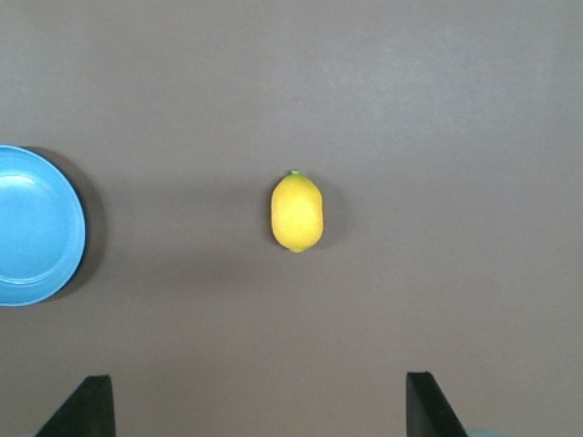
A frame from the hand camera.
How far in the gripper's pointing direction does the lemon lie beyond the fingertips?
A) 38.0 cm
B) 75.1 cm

A

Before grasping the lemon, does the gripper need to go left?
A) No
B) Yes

A

